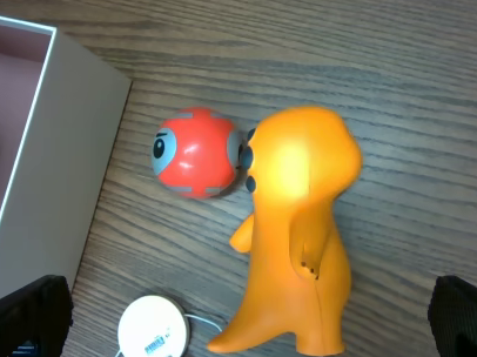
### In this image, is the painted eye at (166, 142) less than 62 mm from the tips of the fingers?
no

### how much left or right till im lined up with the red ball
29 mm to the left

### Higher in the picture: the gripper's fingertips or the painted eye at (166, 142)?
the painted eye at (166, 142)

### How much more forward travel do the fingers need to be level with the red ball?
138 mm

